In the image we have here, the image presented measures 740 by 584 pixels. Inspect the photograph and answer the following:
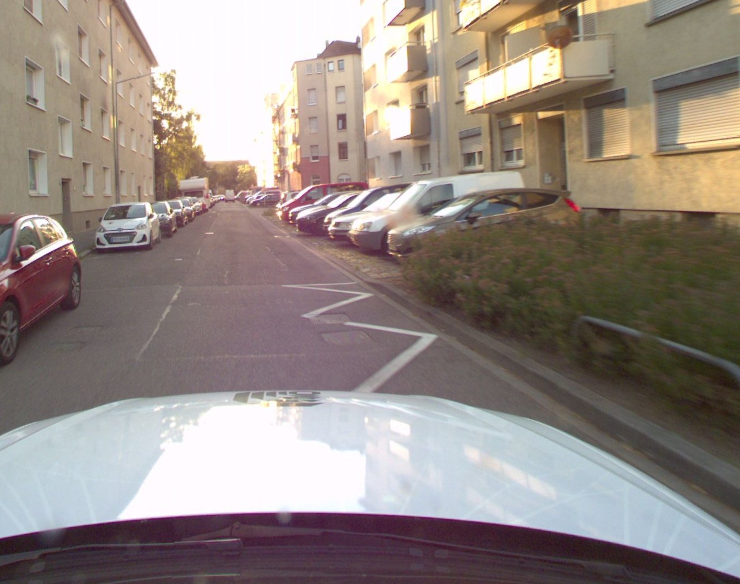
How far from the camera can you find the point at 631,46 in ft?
41.7

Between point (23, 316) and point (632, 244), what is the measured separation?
22.8ft

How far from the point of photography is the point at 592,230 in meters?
8.41

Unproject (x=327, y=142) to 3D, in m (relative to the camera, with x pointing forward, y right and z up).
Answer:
(62.90, -5.28, 17.73)

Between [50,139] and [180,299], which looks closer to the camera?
[180,299]

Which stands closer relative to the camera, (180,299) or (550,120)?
(180,299)

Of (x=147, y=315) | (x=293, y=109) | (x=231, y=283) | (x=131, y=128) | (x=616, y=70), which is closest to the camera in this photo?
(x=147, y=315)

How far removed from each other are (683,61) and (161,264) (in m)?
12.0

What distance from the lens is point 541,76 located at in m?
14.0

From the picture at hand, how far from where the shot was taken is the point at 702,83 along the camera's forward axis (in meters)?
11.4

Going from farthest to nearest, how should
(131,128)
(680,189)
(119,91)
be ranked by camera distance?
1. (131,128)
2. (119,91)
3. (680,189)

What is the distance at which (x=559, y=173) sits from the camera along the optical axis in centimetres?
1695

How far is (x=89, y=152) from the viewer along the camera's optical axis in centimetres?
2257

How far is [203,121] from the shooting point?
197 ft

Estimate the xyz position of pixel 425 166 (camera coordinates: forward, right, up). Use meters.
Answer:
(26.54, 2.62, 6.07)

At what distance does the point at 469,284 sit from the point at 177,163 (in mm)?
55859

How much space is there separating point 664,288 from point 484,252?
3.01m

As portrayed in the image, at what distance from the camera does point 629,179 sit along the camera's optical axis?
1357 centimetres

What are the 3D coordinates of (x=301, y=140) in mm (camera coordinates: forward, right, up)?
(63656, -8624, 18236)

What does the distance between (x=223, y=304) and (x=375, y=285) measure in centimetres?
277

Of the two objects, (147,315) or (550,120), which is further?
(550,120)

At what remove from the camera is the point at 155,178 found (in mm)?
42936

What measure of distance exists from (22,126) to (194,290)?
11276 mm
